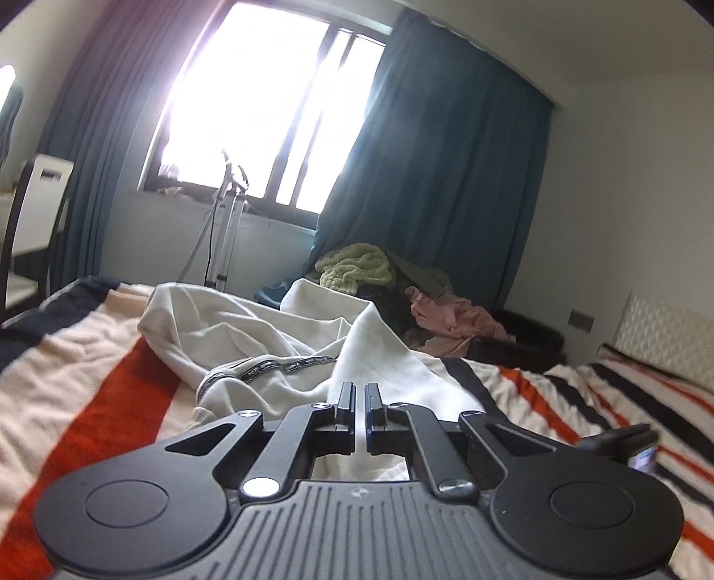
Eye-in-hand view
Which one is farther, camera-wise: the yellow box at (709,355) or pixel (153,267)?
There isn't a yellow box in this view.
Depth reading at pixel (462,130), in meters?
About 1.86 m from the camera.
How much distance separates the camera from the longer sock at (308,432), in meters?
I don't see a longer sock.
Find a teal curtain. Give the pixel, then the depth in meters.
(445,179), 1.93 m
